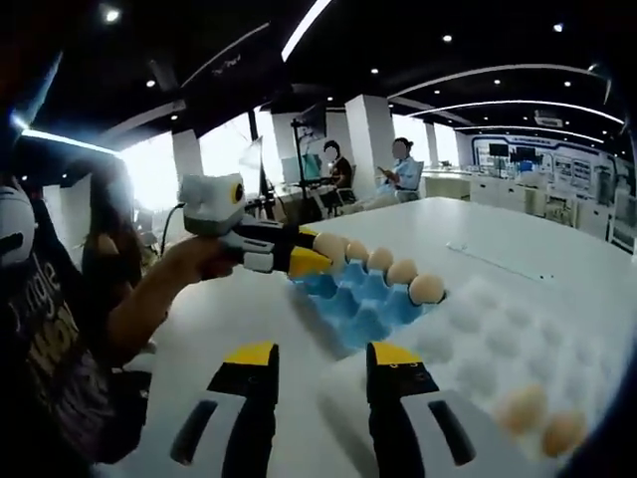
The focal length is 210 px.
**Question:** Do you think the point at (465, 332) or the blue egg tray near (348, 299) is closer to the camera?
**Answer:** Should be the point at (465, 332).

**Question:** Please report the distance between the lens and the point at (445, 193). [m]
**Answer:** The camera is 2.80 m from the point at (445, 193).

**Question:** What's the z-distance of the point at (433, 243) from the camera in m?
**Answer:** The depth is 0.43 m.

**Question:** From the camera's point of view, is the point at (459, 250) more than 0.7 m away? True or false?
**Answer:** false

